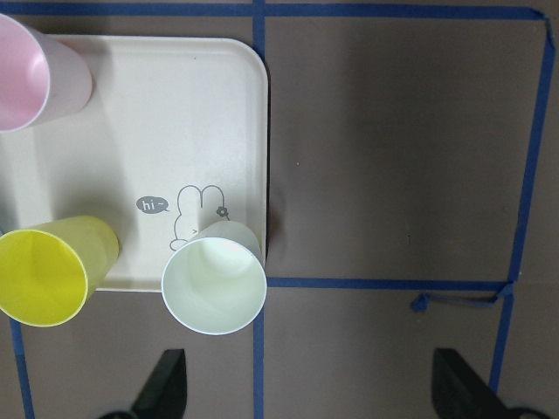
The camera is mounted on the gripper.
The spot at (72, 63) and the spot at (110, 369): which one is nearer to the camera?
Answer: Going with the spot at (72, 63).
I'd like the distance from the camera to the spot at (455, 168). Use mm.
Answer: Looks like 355 mm.
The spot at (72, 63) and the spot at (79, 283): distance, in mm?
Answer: My estimate is 179 mm.
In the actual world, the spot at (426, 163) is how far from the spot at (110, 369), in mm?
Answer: Just about 366 mm.
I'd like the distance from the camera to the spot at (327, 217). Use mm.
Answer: The camera is 368 mm from the spot at (327, 217).
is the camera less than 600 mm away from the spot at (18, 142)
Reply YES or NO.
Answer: YES
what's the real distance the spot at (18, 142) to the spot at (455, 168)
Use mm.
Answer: Close to 382 mm.
